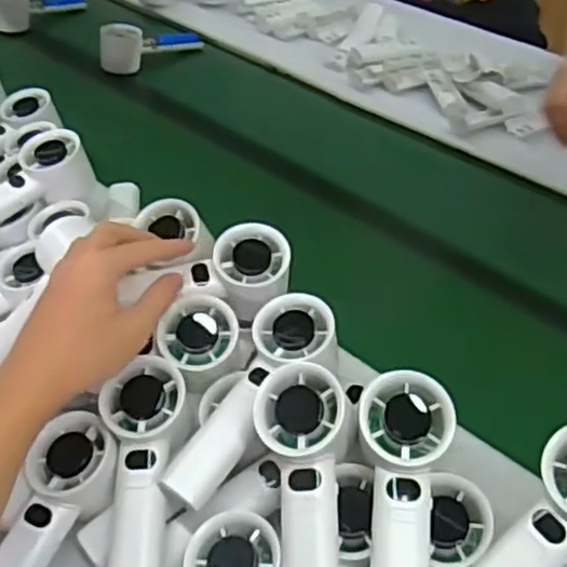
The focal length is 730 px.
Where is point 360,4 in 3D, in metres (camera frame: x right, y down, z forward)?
(0.119, -0.434, 1.095)

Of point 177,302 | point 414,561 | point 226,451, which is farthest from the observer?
point 177,302

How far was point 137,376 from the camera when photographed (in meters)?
0.511

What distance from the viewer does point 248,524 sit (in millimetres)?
464

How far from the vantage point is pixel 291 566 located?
1.442 feet

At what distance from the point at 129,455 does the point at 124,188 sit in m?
0.350

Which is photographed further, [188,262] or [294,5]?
[294,5]

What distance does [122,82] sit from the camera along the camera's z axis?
103.6 cm

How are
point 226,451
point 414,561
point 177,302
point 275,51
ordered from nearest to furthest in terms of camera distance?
point 414,561 < point 226,451 < point 177,302 < point 275,51

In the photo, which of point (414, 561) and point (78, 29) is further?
point (78, 29)

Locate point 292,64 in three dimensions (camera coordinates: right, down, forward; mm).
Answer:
(12, -312, 1012)

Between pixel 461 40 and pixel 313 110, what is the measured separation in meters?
0.267

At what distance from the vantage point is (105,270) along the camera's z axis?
479 millimetres

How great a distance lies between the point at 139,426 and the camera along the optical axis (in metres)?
0.501

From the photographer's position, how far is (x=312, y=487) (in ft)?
1.483

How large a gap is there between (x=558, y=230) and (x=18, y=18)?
85.3cm

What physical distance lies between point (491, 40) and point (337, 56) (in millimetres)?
241

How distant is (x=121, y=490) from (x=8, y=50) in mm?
803

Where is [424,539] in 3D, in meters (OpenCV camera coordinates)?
(0.083, 0.147, 0.439)

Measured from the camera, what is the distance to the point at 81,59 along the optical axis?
1.077 metres

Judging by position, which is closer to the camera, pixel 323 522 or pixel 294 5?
pixel 323 522

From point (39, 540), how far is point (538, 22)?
4.652 ft

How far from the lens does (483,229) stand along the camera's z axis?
0.915 meters
